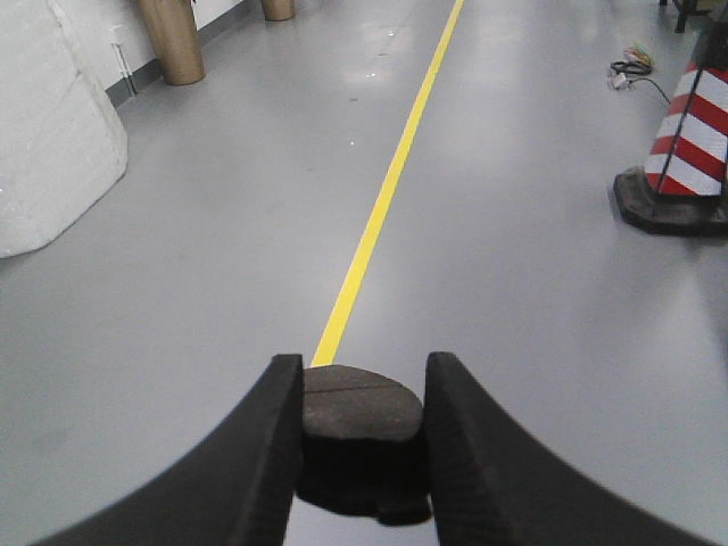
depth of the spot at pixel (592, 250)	177.5 cm
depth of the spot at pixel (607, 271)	169.0 cm
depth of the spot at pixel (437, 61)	325.0 cm
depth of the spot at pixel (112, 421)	139.6 cm
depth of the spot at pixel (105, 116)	238.2 cm
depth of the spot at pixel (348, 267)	179.3 cm
